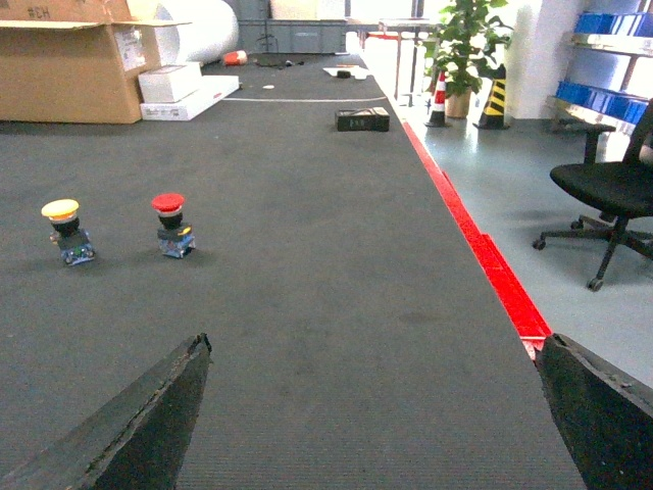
Please report the distance between the lens and the red strip at x=532, y=327. Report lengths in millimeters. A rough figure will do. Number only.
445
To center the gripper on the red strip at x=532, y=327, go left or right?
right
